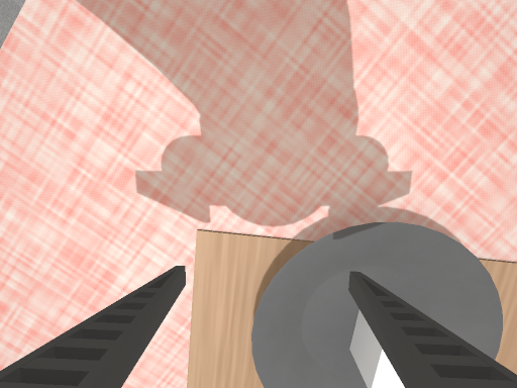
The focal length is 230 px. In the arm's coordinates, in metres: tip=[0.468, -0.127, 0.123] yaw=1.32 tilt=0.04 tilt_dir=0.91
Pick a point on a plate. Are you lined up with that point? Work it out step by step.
Plate: at (326, 313)
Going straight down, the gripper lands at: (263, 232)
Error right in the image ≈ 0.049 m
Error up in the image ≈ -0.062 m
Image right, in the arm's axes = (cos(yaw), sin(yaw)) = (cos(1.32), sin(1.32)) = (0.248, 0.969)
Image up, in the arm's axes = (-sin(yaw), cos(yaw)) = (-0.969, 0.248)
Move = error right × image right + error up × image up = 0.049 × (0.248, 0.969) + (-0.062) × (-0.969, 0.248) = (0.072, 0.032) m
New position = tip + move = (0.468, -0.127) + (0.072, 0.032) = (0.540, -0.095) m
Length of the move = √(0.072² + 0.032²) = 0.079 m
Lined up (within 0.02 m)? 0.079 ≥ 0.02, so no
